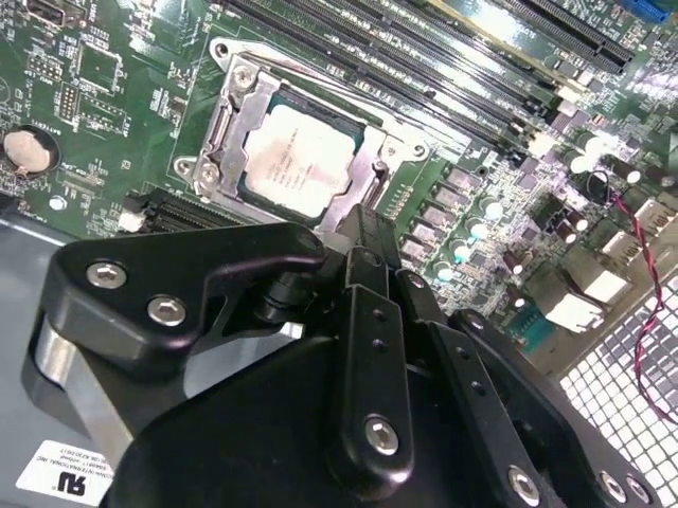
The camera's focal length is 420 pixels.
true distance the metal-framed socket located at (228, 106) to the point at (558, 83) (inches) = 5.5
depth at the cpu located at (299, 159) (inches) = 7.4
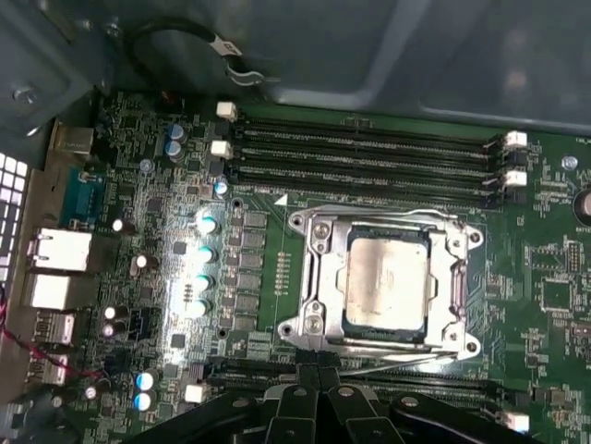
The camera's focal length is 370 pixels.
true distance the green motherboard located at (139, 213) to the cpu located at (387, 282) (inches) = 5.2
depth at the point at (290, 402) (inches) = 4.3
